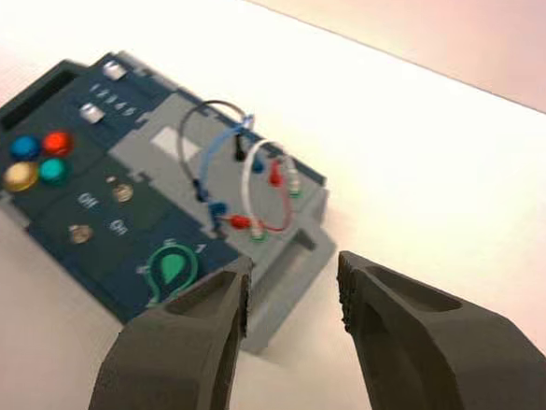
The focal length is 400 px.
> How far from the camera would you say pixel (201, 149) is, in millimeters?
~406 millimeters
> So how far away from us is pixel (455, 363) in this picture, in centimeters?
~7.2 centimeters
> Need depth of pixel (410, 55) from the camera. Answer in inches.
~20.7 inches
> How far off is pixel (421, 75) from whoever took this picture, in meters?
~0.524 meters
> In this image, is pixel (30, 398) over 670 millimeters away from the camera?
no
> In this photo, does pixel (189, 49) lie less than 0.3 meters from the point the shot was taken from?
no
